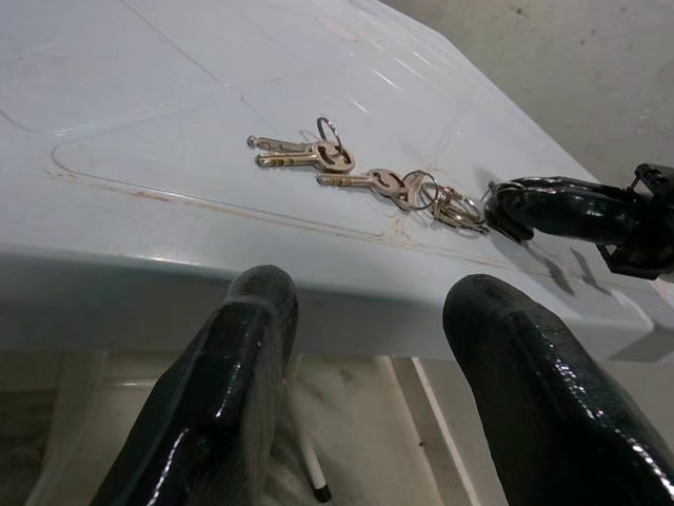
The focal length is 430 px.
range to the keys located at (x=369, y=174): 0.220 m
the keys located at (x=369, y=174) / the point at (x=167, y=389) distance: 0.174 m
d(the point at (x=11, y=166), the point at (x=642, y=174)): 0.304 m
